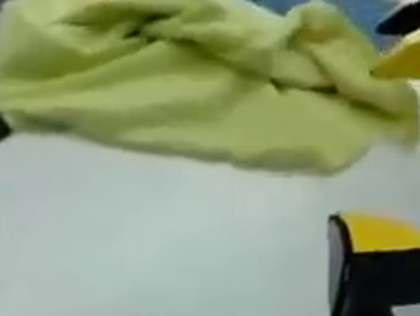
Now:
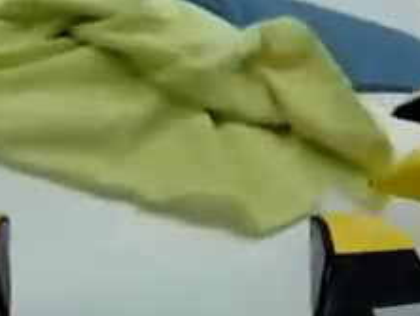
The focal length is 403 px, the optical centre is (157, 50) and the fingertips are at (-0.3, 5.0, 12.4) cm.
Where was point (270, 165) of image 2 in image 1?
[328, 119]
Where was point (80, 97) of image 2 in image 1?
[169, 81]
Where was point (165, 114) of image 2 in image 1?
[241, 87]
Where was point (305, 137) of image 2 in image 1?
[350, 96]
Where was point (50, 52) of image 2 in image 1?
[127, 49]
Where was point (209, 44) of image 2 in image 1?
[264, 28]
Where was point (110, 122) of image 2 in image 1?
[199, 98]
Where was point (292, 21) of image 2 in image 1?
[321, 3]
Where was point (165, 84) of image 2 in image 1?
[237, 62]
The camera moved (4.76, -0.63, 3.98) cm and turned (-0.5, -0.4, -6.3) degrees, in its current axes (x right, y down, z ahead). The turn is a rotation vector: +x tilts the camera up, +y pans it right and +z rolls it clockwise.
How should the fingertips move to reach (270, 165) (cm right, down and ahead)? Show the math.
Same point in image 1: (328, 119)
Lens distortion: too large to triangulate
Estimated depth: about 20.7 cm
Right of the camera: about 6.2 cm
Down from the camera: about 6.2 cm
Offset = (right, down, depth) - fingertips = (6.2, 6.2, 20.7) - (-0.3, 5.0, 12.4) = (6.5, 1.2, 8.3) cm
Is that point where the fingertips would close? no
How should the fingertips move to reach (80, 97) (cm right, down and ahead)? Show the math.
Same point in image 1: (169, 81)
Lens distortion: small
With the camera's turn undone = (169, 81) rotated by (0.5, 0.4, 6.3) degrees = (169, 79)
Shift in x = 169 - 80 = 89 px
Pixels from centre = 169 - 157 = 12 px
Depth = (focal length * move right - pixels from centre * move ahead) / shift = (403 * 4.76 - 12 * 3.98) / 89 = (1918.28 - 47.76) / 89 = 1870.52 / 89 = 21.0 cm
Right of the camera = (x - centre x) * depth / focal length = (80 - 157) * 21.0 / 403 = -4.0 cm
Down from the camera = (y - centre y) * depth / focal length = (97 - 50) * 21.0 / 403 = 2.4 cm
Offset = (right, down, depth) - fingertips = (-4.0, 2.4, 21.0) - (-0.3, 5.0, 12.4) = (-3.7, -2.6, 8.6) cm
Is that point where the fingertips would close? no
